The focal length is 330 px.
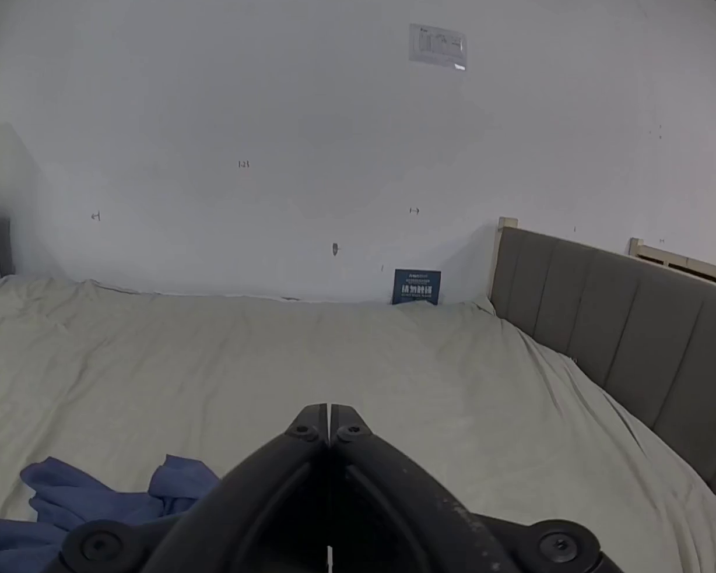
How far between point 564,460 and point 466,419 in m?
0.19

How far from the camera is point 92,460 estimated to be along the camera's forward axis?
1.073ft

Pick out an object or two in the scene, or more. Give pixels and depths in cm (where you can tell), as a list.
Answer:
- grey padded headboard (683,348)
- bedsheet (382,362): 72.7 cm

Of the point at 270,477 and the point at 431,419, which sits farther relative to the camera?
the point at 431,419

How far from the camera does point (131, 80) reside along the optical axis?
908mm

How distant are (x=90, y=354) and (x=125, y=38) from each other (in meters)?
1.23

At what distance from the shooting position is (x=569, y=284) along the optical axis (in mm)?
722

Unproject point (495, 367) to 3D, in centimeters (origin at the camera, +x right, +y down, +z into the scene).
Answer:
(31.4, 18.6, 70.4)

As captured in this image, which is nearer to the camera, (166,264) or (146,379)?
(146,379)

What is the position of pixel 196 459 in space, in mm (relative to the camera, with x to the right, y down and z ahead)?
(-222, 248, 391)

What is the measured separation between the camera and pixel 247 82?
975 mm

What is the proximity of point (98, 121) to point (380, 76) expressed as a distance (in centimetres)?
112.5

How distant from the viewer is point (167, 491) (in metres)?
0.31

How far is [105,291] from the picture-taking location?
960mm

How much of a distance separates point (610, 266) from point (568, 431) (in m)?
0.36

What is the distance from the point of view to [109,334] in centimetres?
67.5

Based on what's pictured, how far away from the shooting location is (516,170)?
1.15 meters

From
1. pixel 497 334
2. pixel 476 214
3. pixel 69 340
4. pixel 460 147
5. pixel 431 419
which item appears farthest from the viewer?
pixel 476 214
